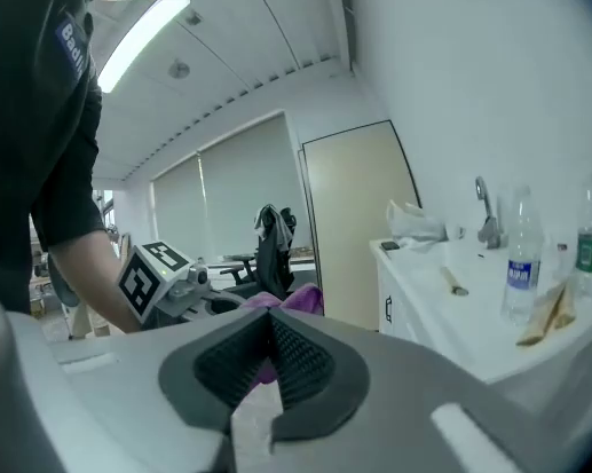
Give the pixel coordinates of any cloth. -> (305, 301)
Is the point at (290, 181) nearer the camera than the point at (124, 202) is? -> Yes.
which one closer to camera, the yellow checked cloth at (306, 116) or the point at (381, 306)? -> Not in the image.
